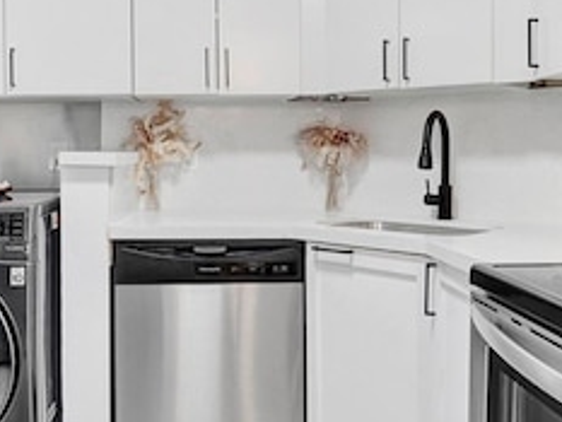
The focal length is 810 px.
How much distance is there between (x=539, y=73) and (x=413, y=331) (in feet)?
2.72

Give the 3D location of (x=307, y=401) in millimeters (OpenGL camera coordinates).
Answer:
(82, -619, -2741)

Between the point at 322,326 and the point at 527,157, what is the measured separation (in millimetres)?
932

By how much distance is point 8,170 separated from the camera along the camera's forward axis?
3.26m

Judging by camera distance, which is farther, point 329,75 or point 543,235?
point 329,75

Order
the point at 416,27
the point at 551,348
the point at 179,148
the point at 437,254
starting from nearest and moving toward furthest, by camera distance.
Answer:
1. the point at 551,348
2. the point at 437,254
3. the point at 416,27
4. the point at 179,148

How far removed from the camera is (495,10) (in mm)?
2489

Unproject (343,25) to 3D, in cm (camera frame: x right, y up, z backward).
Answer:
(22, 67, -288)

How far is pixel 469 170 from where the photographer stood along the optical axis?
9.93 ft

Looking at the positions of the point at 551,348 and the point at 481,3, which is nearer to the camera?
the point at 551,348

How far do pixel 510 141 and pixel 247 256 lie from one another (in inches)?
40.5

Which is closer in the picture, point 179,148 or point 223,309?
point 223,309

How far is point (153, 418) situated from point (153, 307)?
14.4 inches

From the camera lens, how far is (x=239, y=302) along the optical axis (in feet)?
8.85

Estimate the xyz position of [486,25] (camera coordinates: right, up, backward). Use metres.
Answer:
(0.63, 0.58, -2.51)

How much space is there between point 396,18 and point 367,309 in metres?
0.98

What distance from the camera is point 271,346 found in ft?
8.90

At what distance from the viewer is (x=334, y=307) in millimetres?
2631

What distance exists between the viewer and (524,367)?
1.35 metres

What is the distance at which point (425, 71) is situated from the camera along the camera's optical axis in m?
2.67

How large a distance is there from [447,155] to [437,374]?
0.97 metres

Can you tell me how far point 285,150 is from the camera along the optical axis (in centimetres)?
332

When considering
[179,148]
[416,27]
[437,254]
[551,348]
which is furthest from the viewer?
[179,148]
